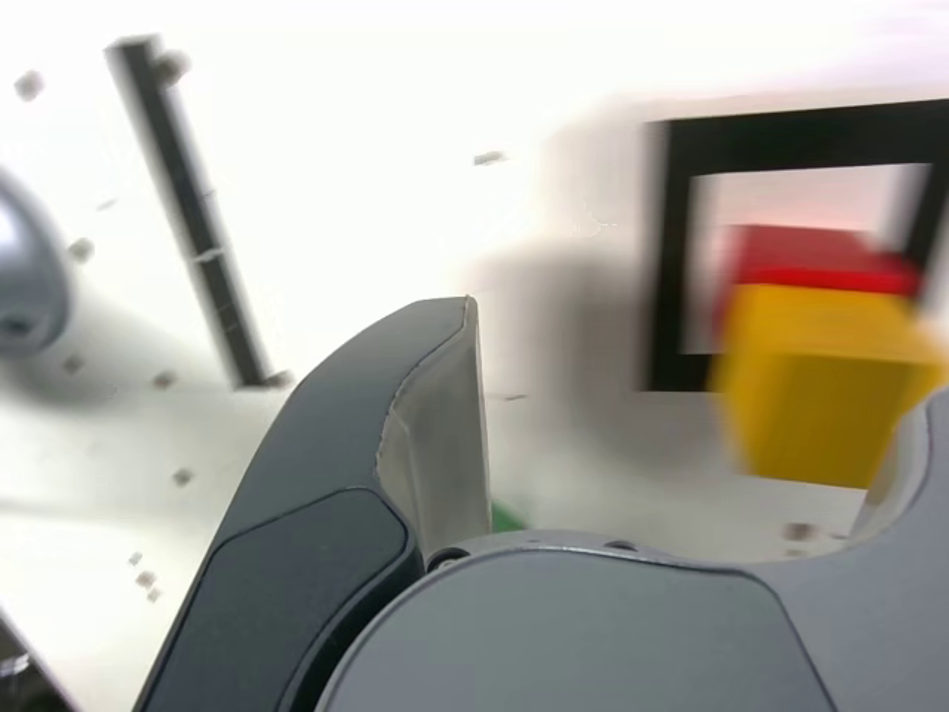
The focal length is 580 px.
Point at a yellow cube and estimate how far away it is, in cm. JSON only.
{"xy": [819, 371], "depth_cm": 14.0}
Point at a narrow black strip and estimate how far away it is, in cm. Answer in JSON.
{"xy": [159, 126], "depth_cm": 22.0}
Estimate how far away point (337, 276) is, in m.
0.24
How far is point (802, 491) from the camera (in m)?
0.25
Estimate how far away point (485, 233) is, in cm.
21.9
